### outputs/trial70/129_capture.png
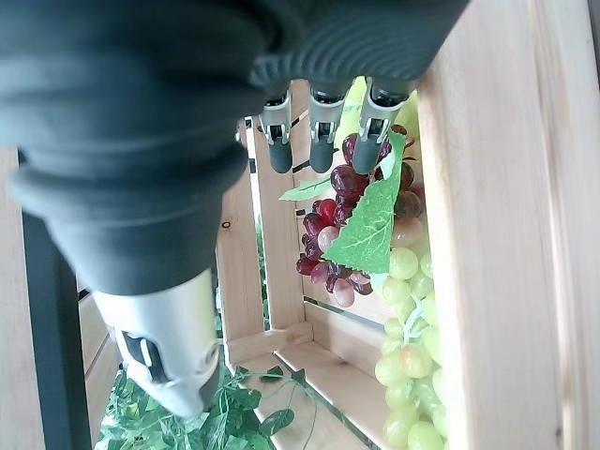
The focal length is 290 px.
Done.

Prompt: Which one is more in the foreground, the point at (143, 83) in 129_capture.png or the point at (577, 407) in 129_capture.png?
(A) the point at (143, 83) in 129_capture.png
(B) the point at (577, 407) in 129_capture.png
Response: A

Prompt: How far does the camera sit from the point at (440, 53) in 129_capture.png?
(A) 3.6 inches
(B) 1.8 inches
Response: A

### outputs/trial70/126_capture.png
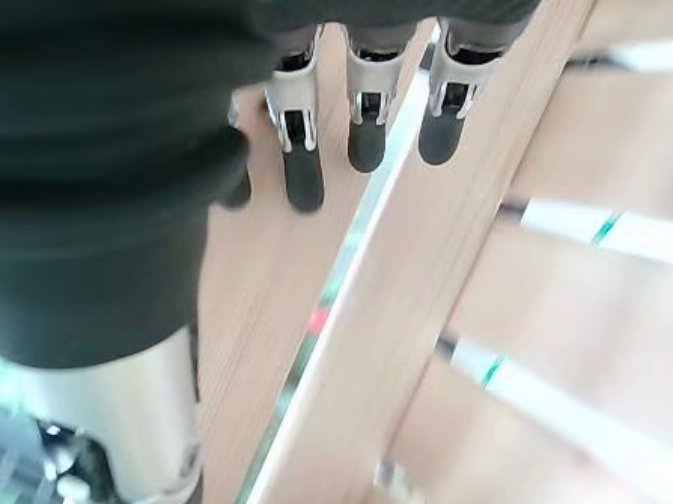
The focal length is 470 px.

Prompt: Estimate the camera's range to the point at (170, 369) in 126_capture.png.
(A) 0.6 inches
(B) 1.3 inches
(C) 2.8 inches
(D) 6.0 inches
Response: C

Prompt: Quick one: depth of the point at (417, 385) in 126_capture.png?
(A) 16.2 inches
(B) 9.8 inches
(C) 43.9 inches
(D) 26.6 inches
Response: B

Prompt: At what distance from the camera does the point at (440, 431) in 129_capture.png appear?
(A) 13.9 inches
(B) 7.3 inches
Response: B

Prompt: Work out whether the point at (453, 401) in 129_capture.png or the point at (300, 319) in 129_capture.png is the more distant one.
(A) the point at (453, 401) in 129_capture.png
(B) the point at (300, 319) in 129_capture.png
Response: B

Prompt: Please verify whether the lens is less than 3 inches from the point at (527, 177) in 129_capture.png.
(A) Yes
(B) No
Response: B

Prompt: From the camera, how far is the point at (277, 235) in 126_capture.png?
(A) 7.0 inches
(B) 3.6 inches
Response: A

